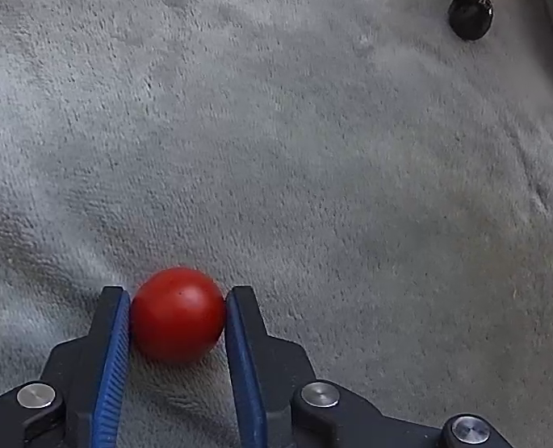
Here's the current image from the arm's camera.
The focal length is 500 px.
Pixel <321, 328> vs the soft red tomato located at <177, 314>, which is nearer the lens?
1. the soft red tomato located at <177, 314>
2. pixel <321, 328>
1. the soft red tomato located at <177, 314>
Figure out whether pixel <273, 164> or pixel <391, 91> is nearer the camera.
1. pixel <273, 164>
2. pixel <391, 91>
1. pixel <273, 164>
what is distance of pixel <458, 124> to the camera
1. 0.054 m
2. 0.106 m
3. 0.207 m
3. 0.207 m
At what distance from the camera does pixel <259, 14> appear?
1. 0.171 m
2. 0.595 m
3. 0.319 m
1. 0.171 m
